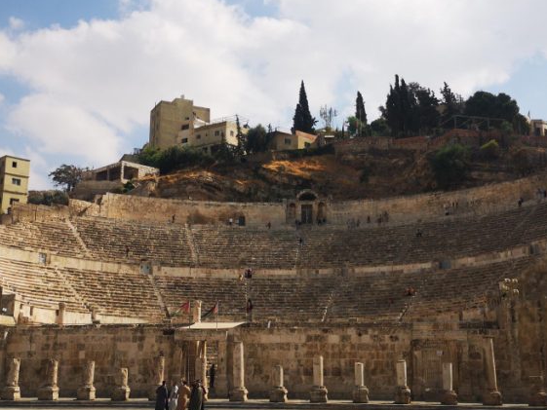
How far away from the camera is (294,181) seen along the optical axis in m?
72.9

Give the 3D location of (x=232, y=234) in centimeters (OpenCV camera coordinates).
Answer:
(-309, 220, 5228)

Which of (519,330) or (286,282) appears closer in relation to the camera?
(519,330)

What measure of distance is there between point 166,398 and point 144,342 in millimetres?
9789

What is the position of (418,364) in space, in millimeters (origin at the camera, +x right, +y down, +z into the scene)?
(6169, 6778, 29456)

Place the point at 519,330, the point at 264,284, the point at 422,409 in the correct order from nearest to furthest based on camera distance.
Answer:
the point at 422,409
the point at 519,330
the point at 264,284

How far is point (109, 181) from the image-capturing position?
75.4 metres

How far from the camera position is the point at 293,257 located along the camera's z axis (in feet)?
161

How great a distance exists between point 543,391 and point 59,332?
66.4ft

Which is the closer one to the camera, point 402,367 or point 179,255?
point 402,367

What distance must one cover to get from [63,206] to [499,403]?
33.8 metres

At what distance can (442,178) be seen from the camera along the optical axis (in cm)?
6892

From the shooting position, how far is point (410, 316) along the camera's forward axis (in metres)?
35.7

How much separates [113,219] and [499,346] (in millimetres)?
30473

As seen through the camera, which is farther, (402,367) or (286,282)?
(286,282)

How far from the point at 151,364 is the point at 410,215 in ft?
92.5

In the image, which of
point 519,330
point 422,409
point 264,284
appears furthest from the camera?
point 264,284

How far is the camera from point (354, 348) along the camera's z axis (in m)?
29.9

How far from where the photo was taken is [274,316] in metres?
39.0

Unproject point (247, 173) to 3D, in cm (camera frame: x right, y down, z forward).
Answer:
(-280, -334, 7365)

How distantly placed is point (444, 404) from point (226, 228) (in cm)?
3001

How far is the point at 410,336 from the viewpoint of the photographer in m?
29.5

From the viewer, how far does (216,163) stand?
250ft
